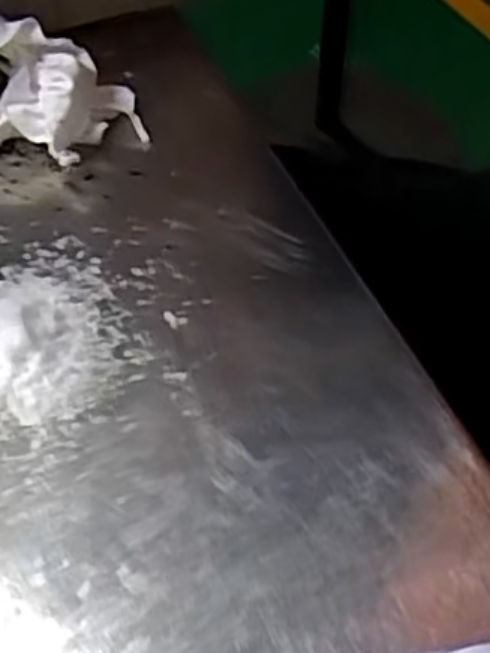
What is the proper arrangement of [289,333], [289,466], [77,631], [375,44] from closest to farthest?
[77,631], [289,466], [289,333], [375,44]

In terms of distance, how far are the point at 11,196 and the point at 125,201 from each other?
0.152 ft

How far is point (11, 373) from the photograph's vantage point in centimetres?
28.3

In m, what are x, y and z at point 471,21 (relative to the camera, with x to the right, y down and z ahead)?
(0.386, -0.521, 1.453)

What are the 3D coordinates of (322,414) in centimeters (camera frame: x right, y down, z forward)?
(2.5, 2.8, 28.2)

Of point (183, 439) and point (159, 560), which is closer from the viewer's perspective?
point (159, 560)

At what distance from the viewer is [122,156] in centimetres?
35.8

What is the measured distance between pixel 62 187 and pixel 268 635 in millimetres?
196

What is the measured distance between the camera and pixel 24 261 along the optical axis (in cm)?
32.0

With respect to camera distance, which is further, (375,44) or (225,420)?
(375,44)

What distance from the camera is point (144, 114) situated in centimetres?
36.8

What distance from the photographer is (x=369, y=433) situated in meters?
0.278

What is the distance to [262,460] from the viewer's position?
0.887ft

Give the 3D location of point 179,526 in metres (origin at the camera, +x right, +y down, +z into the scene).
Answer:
(-0.019, 0.059, 0.256)

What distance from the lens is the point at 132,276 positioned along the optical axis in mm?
314

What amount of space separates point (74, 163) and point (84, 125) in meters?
0.019

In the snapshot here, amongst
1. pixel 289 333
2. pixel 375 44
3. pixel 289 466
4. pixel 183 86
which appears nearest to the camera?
pixel 289 466

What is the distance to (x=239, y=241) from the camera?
328mm

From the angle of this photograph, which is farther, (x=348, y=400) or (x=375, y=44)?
(x=375, y=44)

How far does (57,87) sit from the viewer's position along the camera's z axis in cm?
33.7

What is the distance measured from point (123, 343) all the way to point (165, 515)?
66 mm

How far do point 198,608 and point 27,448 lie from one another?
75 millimetres

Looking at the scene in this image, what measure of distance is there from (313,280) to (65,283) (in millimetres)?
91
